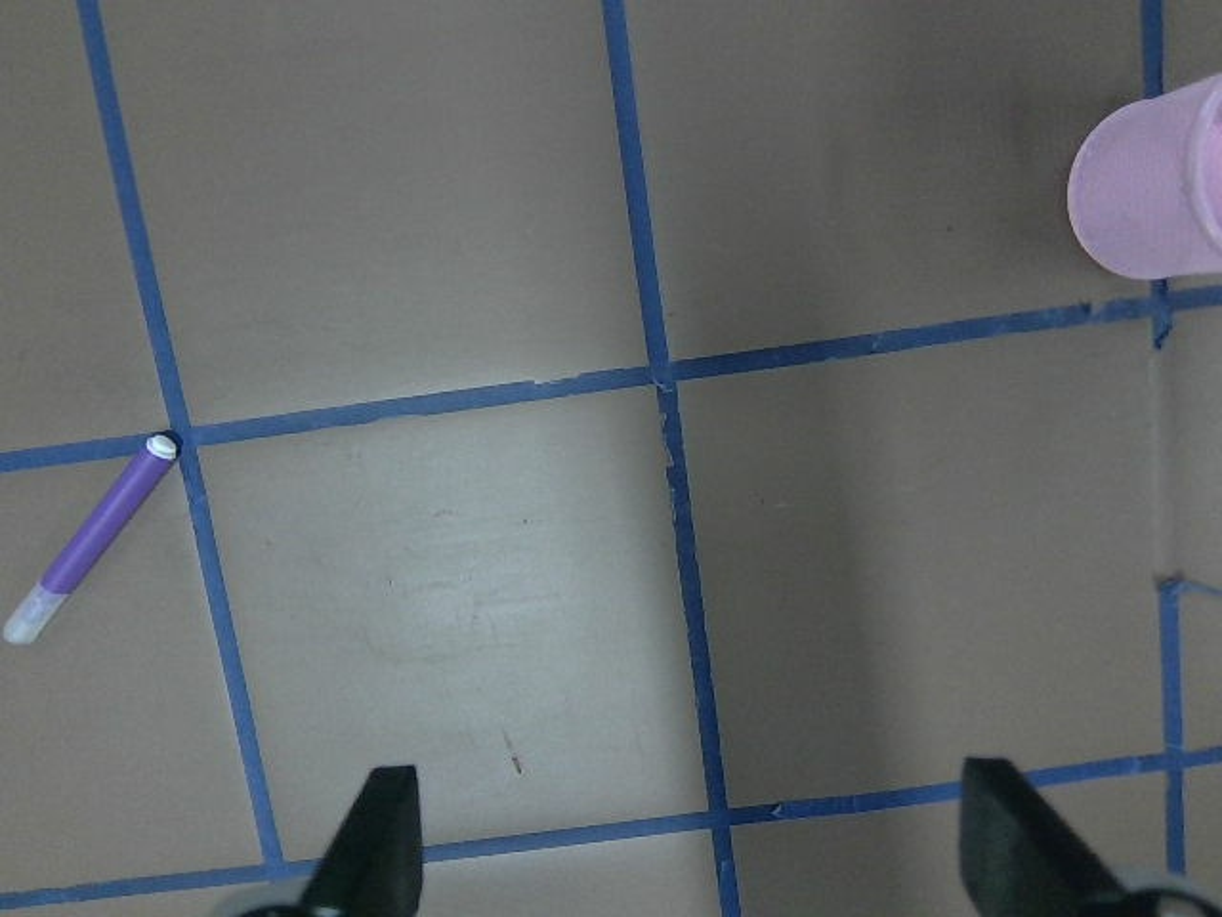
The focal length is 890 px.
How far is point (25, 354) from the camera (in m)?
0.433
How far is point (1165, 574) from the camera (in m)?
0.447
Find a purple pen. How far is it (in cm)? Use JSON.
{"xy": [96, 543], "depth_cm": 43.8}
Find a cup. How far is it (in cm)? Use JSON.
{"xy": [1156, 184], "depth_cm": 34.6}
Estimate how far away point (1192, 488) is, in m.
0.439
